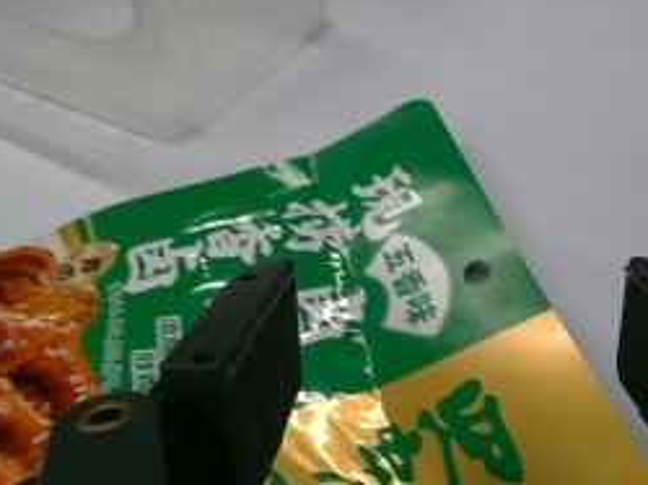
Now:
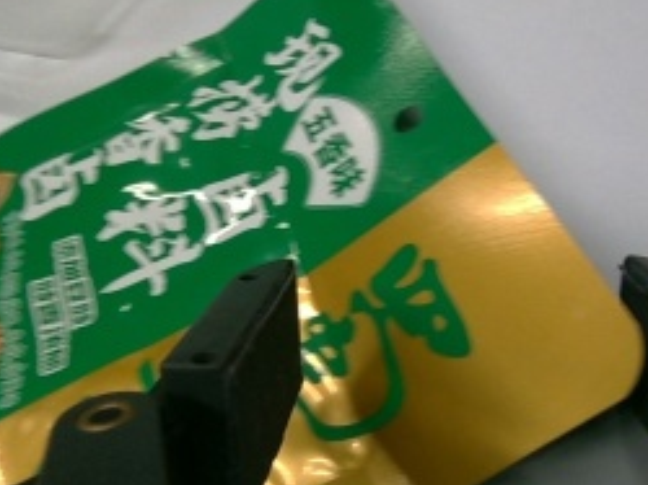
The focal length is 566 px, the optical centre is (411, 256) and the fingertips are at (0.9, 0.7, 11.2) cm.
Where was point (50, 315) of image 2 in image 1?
[149, 383]
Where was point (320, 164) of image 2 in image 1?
[397, 293]
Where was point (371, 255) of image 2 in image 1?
[440, 382]
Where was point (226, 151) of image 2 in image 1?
[313, 264]
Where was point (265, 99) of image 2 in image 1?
[350, 224]
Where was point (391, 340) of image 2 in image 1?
[454, 458]
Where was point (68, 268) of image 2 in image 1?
[168, 344]
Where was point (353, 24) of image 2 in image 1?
[433, 178]
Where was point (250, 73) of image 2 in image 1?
[337, 198]
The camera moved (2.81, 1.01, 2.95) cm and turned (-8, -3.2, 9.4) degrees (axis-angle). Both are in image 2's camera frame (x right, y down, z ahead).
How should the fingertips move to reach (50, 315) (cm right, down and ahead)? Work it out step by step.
Match in image 1: (149, 383)
Lens distortion: small
Corrected for the turn = (149, 383) rotated by (8, 3.2, -9.4) degrees = (209, 337)
Parallax in x = 209 - 50 = 159 px
Pixels from centre = 209 - 411 = -202 px
Depth = (focal length * move right - pixels from centre * move ahead) / parallax = (566 * 2.81 - (-202) * 2.95) / 159 = (1590.46 - (-595.9)) / 159 = 2186.36 / 159 = 13.8 cm
Right of the camera = (x - centre x) * depth / focal length = (50 - 411) * 13.8 / 566 = -8.8 cm
Down from the camera = (y - centre y) * depth / focal length = (315 - 256) * 13.8 / 566 = 1.4 cm
From the fingertips = (right, down, depth) - fingertips = (-8.8, 1.4, 13.8) - (0.9, 0.7, 11.2) = (-9.7, 0.7, 2.6) cm
Would closing now pinch that exact spot? no
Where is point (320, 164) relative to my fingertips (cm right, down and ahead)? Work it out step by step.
Match in image 1: (397, 293)
Lens distortion: small
Corrected for the turn = (397, 293) rotated by (8, 3.2, -9.4) degrees = (428, 213)
Parallax in x = 428 - 320 = 108 px
Pixels from centre = 428 - 411 = 17 px
Depth = (focal length * move right - pixels from centre * move ahead) / parallax = (566 * 2.81 - 17 * 2.95) / 108 = (1590.46 - 50.15) / 108 = 1540.31 / 108 = 14.3 cm
Right of the camera = (x - centre x) * depth / focal length = (320 - 411) * 14.3 / 566 = -2.3 cm
Down from the camera = (y - centre y) * depth / focal length = (164 - 256) * 14.3 / 566 = -2.3 cm
From the fingertips = (right, down, depth) - fingertips = (-2.3, -2.3, 14.3) - (0.9, 0.7, 11.2) = (-3.2, -3.0, 3.1) cm
Would closing now pinch that exact spot? no
